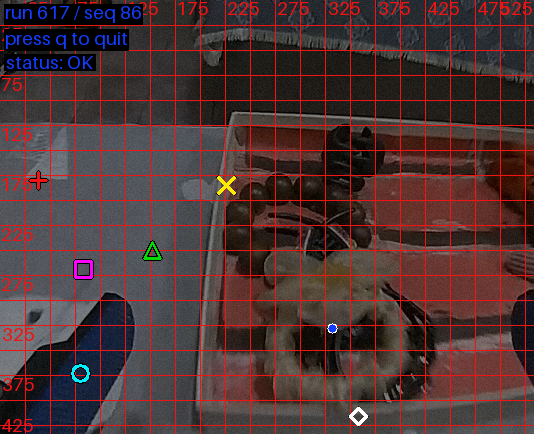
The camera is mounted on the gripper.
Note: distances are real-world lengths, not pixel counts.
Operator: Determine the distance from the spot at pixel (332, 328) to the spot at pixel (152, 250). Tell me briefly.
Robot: Close to 13.4 cm.
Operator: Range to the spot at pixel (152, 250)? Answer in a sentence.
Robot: The camera is 27.9 cm from the spot at pixel (152, 250).
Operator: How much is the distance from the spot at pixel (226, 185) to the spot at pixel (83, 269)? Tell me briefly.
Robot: Close to 10.8 cm.
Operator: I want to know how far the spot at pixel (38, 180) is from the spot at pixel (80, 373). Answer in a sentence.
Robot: I'd say 27.5 cm.
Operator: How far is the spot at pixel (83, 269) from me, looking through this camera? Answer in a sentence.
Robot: It's roughly 26.3 cm from the lens.
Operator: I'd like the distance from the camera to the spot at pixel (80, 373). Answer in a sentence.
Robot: The camera is 8.8 cm from the spot at pixel (80, 373).
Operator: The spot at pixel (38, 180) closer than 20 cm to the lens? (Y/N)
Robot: N
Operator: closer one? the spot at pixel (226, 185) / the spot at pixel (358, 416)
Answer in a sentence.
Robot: Pretty sure it's the spot at pixel (358, 416).
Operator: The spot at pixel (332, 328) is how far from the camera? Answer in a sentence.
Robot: I'd estimate 19.1 cm.
